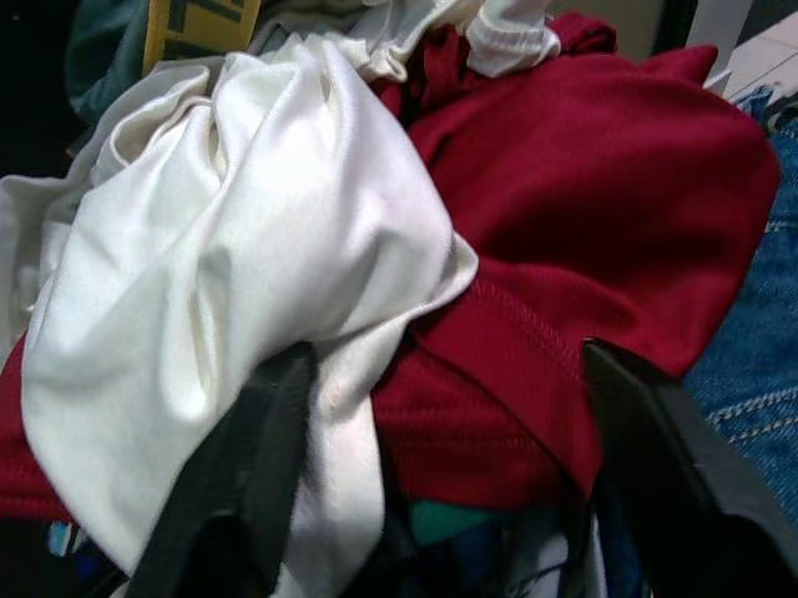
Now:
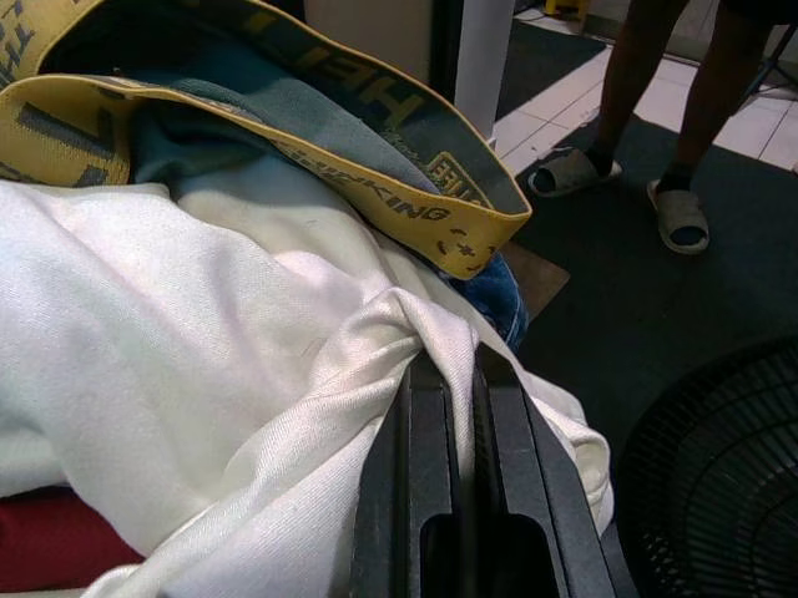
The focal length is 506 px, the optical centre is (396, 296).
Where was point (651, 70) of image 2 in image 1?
out of view
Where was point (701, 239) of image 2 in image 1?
out of view
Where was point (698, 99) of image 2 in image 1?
out of view
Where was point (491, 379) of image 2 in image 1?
on the gripper
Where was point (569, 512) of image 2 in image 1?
on the gripper
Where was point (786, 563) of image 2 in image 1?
out of view
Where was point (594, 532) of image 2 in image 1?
on the gripper
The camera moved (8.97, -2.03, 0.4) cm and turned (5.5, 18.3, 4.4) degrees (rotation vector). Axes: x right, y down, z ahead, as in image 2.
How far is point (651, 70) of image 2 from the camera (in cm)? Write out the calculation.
In image 1: out of view, so can't triangulate
Depth by eye ~ 102.5 cm
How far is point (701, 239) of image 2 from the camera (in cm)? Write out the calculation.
In image 1: out of view, so can't triangulate
Depth by eye ~ 104.0 cm
